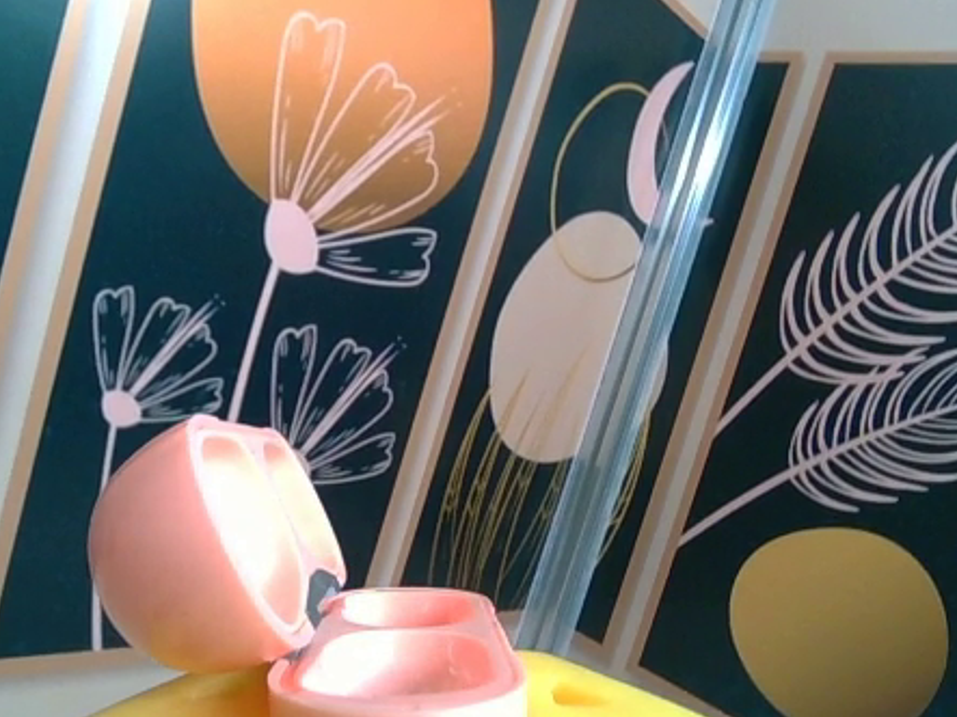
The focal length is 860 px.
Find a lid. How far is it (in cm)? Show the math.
Pixel: (217, 564)
Opposite edges: (159, 436), (259, 661)
Size in pixels = sqrt((259 - 159)**2 + (661 - 436)**2) = 246 px
Physical size ~ 2.3 cm
Distance from the camera = focal length * physical size / size in pixels = 860 * 2.3 / 246 = 8.0 cm
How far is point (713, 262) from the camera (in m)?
0.850
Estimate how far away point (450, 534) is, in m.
0.787
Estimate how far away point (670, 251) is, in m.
0.863
